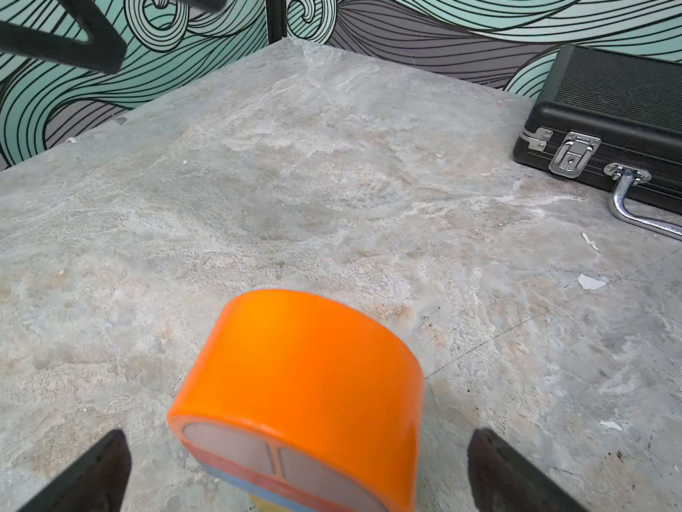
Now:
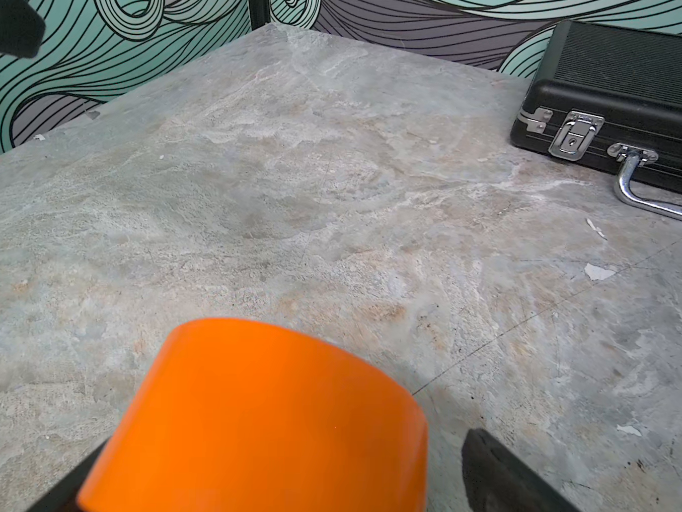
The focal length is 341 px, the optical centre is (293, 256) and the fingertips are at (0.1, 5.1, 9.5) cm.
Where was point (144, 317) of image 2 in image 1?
[170, 308]
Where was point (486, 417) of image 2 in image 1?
[480, 408]
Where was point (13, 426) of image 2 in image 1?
[55, 399]
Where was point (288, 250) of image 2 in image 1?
[302, 252]
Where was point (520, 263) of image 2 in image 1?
[517, 271]
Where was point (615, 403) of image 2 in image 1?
[600, 401]
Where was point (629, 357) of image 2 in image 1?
[615, 360]
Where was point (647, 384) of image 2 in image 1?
[630, 385]
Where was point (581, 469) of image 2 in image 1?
[565, 457]
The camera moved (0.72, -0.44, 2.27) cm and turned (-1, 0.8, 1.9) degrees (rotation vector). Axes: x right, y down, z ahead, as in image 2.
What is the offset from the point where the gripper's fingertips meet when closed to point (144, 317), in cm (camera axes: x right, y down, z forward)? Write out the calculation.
Same point in image 1: (170, 308)
Lens distortion: small
With the camera's turn undone = (170, 308) rotated by (1, -0.8, -1.9) degrees = (167, 306)
Parallax in x = 167 - 144 = 23 px
Pixels from centre = 167 - 293 = -126 px
Depth = (focal length * move right - pixels from centre * move ahead) / parallax = (341 * 0.72 - (-126) * 2.27) / 23 = (245.52 - (-286.02)) / 23 = 531.54 / 23 = 23.1 cm
Right of the camera: about -10.1 cm
Down from the camera: about 3.9 cm
Offset = (right, down, depth) - fingertips = (-10.1, 3.9, 23.1) - (0.1, 5.1, 9.5) = (-10.2, -1.2, 13.6) cm
Would the fingertips close on that exact spot? no
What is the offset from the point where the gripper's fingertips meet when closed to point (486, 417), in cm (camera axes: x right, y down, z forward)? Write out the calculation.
Same point in image 1: (480, 408)
Lens distortion: small
With the camera's turn undone = (480, 408) rotated by (1, -0.8, -1.9) degrees = (477, 394)
Parallax in y = 394 - 417 = -23 px
Pixels from centre = 394 - 256 = 138 px
Depth = (focal length * move down - pixels from centre * move ahead) / parallax = (341 * (-0.44) - 138 * 2.27) / (-23) = (-150.04 - 313.26) / (-23) = -463.3 / (-23) = 20.1 cm
Right of the camera: about 11.4 cm
Down from the camera: about 8.9 cm
Offset = (right, down, depth) - fingertips = (11.4, 8.9, 20.1) - (0.1, 5.1, 9.5) = (11.3, 3.8, 10.6) cm
Would the fingertips close on that exact spot? no
